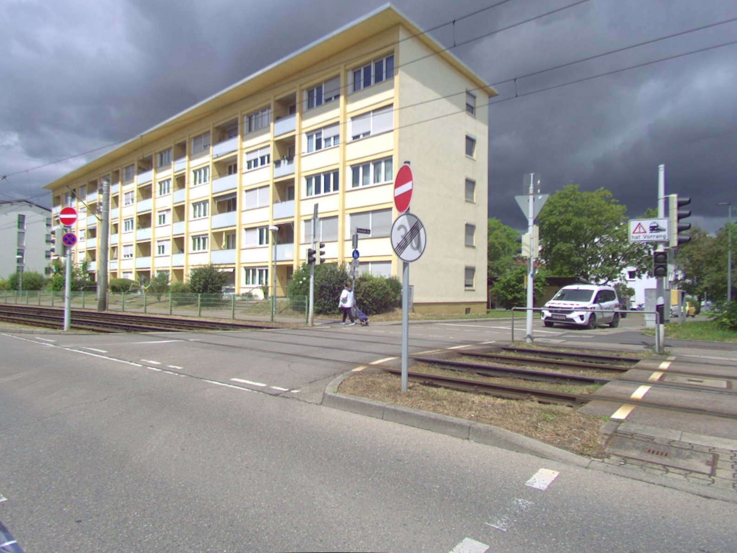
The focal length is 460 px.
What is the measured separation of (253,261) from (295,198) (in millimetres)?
5056

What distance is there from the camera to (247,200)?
104 ft

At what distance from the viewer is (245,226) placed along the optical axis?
3159 cm

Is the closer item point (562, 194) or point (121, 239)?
point (121, 239)

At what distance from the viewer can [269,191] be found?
29.5 metres

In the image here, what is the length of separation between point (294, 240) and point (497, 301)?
2602 centimetres

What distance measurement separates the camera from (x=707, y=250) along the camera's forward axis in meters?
59.7

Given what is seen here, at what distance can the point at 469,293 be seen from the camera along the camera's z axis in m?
28.4

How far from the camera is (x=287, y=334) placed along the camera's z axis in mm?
13676

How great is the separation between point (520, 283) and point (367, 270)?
61.2 ft

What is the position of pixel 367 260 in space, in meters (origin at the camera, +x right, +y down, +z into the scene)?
(-0.09, -0.81, 24.35)

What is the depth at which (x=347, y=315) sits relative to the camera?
17550 millimetres

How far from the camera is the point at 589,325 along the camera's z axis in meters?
18.7

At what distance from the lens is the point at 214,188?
1337 inches

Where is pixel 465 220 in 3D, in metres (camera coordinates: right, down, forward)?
(5.83, -3.27, 28.19)

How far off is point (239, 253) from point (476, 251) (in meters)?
15.9

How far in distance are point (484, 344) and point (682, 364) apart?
4.06m

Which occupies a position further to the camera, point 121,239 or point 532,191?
point 121,239

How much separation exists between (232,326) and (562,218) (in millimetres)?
43505

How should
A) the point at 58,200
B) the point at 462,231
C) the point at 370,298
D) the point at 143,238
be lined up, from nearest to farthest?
1. the point at 370,298
2. the point at 462,231
3. the point at 143,238
4. the point at 58,200

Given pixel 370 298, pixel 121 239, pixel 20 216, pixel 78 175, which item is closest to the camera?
pixel 370 298

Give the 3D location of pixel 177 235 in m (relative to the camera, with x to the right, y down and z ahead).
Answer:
(-16.06, -3.33, 37.50)
